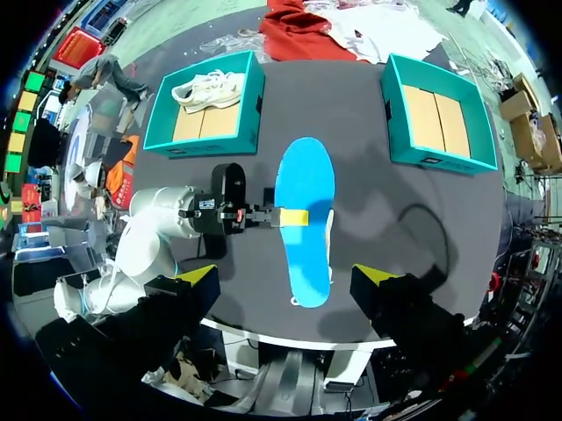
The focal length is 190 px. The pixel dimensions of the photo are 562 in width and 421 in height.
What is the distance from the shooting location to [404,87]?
433 millimetres

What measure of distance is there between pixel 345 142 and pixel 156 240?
1.707 ft

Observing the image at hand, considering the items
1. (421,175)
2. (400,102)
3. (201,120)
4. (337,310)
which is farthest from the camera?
(201,120)

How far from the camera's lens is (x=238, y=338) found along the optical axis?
0.800 metres

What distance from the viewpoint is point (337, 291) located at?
1.619ft

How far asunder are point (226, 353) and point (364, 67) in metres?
1.552

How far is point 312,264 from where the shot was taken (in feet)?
0.836

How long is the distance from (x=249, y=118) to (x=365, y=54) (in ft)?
5.023

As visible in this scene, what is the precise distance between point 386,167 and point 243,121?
0.410 meters

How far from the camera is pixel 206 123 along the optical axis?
57.3cm

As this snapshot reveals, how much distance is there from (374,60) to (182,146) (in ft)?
5.539

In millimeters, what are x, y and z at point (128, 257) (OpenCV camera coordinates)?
(-285, 102, 244)

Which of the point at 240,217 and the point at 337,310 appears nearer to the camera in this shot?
the point at 240,217

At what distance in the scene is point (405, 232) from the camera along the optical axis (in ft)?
1.497

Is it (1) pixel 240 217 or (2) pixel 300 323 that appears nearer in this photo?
(1) pixel 240 217

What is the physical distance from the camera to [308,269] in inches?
10.08

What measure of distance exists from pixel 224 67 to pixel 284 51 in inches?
48.79

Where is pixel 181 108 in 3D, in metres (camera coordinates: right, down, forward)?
(-0.411, -0.380, 0.600)

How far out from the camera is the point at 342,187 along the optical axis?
0.494m

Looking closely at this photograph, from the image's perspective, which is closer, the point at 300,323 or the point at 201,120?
the point at 300,323

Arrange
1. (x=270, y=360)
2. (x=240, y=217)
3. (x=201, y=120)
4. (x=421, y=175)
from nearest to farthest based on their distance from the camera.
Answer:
(x=240, y=217) < (x=421, y=175) < (x=201, y=120) < (x=270, y=360)

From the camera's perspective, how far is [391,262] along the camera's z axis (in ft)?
1.522

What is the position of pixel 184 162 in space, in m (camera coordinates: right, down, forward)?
(-0.356, -0.144, 0.596)
